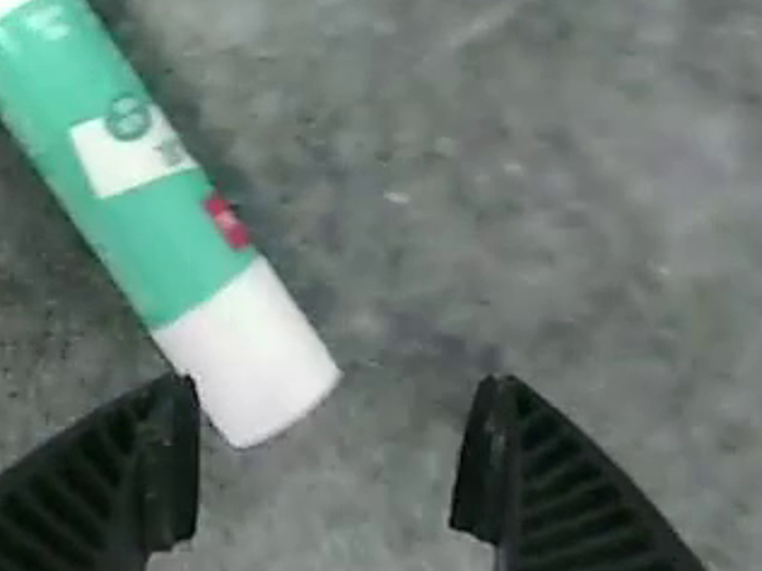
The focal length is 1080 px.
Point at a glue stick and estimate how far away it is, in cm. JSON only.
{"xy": [119, 174], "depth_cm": 15.0}
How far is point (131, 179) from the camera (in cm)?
15.0
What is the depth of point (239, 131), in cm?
16.7
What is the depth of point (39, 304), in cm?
17.1
